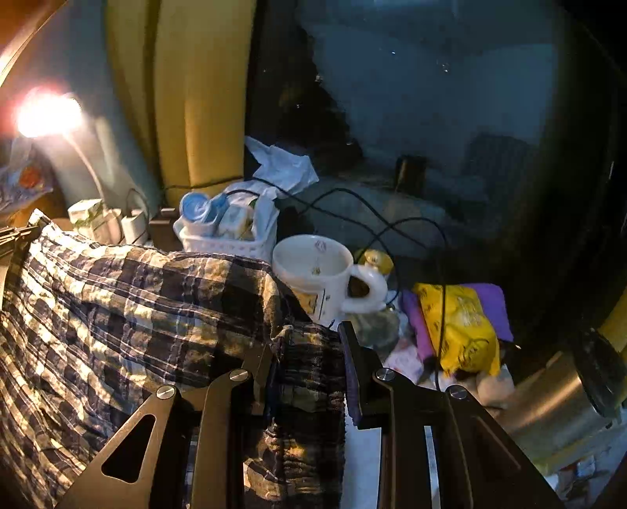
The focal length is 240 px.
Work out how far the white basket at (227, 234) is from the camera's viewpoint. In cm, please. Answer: 22.8 centimetres
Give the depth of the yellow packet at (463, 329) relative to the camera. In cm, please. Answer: 22.7 centimetres
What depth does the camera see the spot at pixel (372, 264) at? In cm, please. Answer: 27.9 centimetres
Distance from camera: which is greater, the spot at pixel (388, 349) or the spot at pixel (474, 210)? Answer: the spot at pixel (474, 210)
